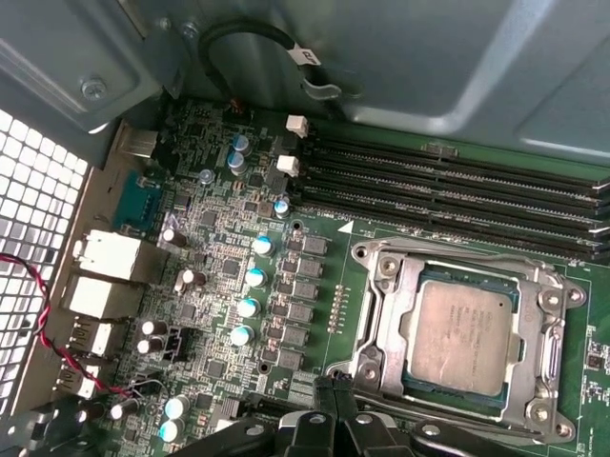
pixel x=26, y=255 or pixel x=292, y=173 nearer to camera
Answer: Pixel x=26, y=255 is nearer.
Given 4 inches, is the cpu seen at x=463, y=335 nearer the camera than that? Answer yes or no.
Answer: no
Camera-to-pixel x=224, y=306 range?
Answer: Approximately 6.9 inches.
Depth to pixel x=285, y=373, please.
Answer: Depth: 6.6 inches.
what depth is pixel x=241, y=368 at
Answer: The depth is 6.6 inches.
Tell me how far it is between pixel x=542, y=220 and the cpu seen at x=463, y=335.
Answer: I get 2.6 inches.
Pixel x=492, y=239 is how far from the camera?
Answer: Close to 6.7 inches.
Estimate the distance from the camera to pixel x=542, y=220.
Answer: Depth: 6.7 inches.
